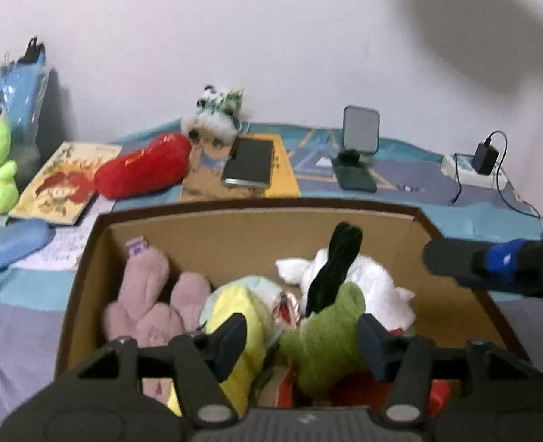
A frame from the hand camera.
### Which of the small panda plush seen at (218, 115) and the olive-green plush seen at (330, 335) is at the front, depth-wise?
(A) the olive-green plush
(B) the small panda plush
A

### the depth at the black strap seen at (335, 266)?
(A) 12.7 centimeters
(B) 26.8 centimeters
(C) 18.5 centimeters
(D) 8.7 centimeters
B

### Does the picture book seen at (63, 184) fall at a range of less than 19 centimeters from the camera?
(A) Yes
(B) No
B

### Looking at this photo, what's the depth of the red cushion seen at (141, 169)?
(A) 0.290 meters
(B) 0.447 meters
B

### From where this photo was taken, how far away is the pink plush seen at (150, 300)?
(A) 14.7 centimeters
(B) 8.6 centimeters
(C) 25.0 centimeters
C

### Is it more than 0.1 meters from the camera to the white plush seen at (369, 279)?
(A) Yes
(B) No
A

